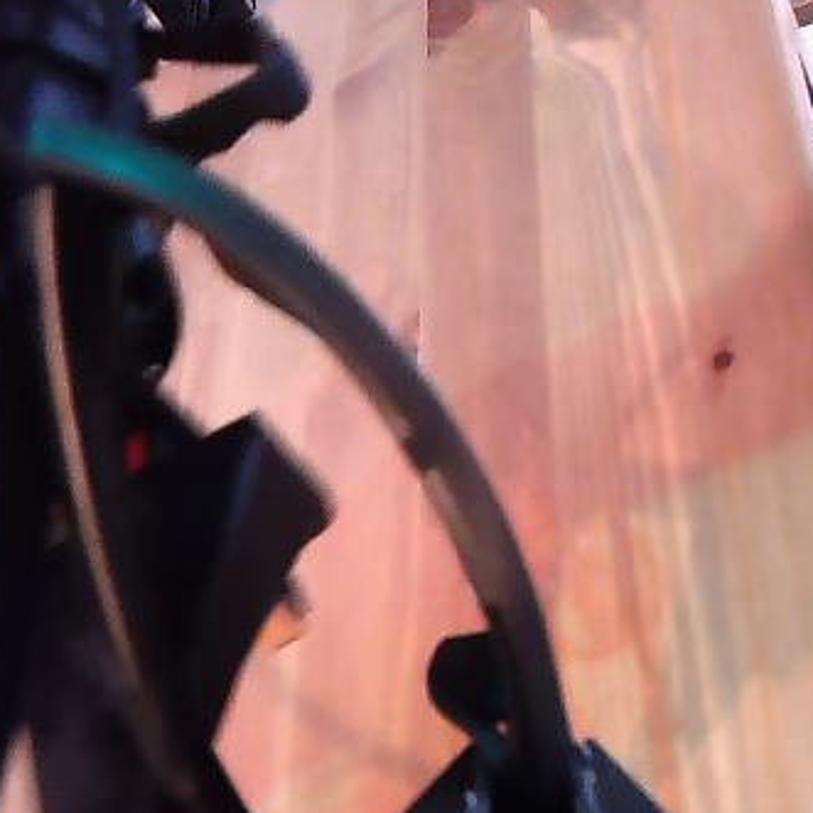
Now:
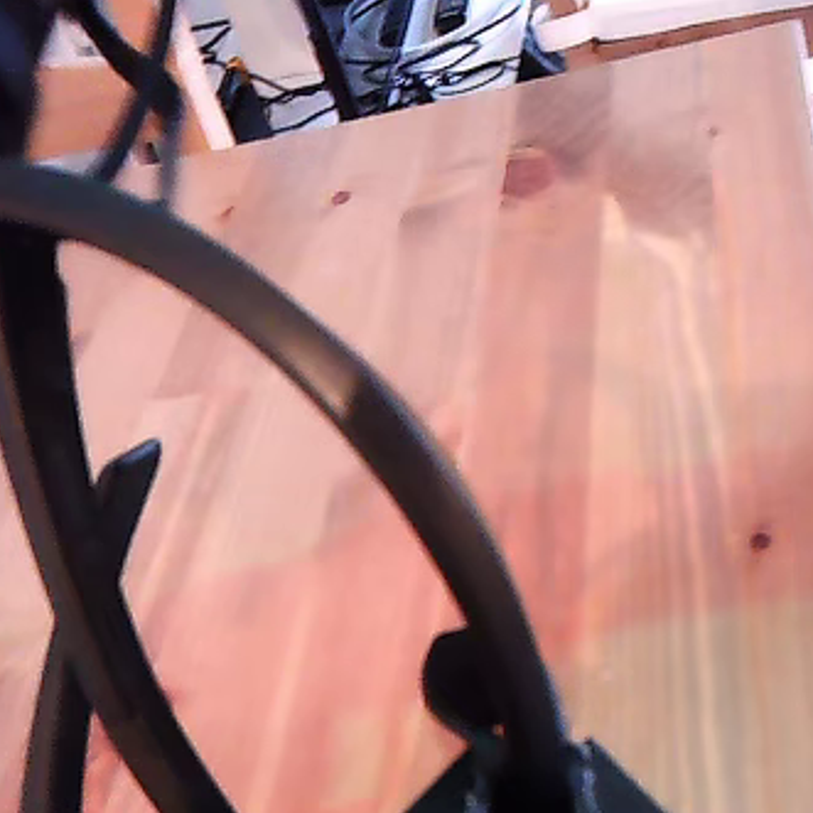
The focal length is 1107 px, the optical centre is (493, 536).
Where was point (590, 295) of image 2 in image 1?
[527, 129]
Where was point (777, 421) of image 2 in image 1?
[729, 220]
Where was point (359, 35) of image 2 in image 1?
out of view
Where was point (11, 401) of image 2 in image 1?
moved
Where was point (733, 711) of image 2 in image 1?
[711, 551]
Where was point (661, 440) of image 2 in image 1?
[613, 273]
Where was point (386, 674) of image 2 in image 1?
[379, 584]
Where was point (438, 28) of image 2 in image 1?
out of view
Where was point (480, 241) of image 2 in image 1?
[412, 99]
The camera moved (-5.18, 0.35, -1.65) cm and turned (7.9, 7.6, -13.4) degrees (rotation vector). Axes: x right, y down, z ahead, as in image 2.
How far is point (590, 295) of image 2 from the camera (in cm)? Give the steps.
In image 1: (527, 129)
Lens distortion: small
With the camera's turn undone = (527, 129) rotated by (-7.9, -7.6, 13.4) degrees = (455, 295)
Shift in x = 455 − 590 = -135 px
Pixels from centre = 455 − 493 = -38 px
Depth = (focal length × move right − pixels from centre × move ahead) ÷ shift = (1107 × (-5.18) − (-38) × (-1.65)) ÷ (-135) = (-5734.26 − 62.7) ÷ (-135) = -5796.96 ÷ (-135) = 42.9 cm
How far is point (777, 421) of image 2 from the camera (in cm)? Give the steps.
In image 1: (729, 220)
Lens distortion: small
With the camera's turn undone = (729, 220) rotated by (-7.9, -7.6, 13.4) degrees = (622, 427)
Shift in x = 622 − 777 = -155 px
Pixels from centre = 622 − 493 = 129 px
Depth = (focal length × move right − pixels from centre × move ahead) ÷ shift = (1107 × (-5.18) − 129 × (-1.65)) ÷ (-155) = (-5734.26 − (-212.85)) ÷ (-155) = -5521.41 ÷ (-155) = 35.6 cm
